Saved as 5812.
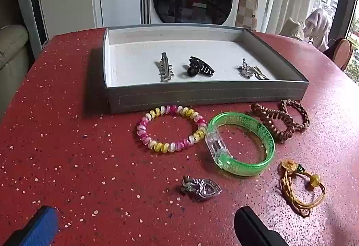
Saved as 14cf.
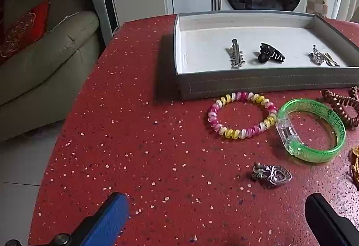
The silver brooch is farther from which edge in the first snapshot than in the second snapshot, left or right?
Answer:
right
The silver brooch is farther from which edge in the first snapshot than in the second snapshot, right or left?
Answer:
right
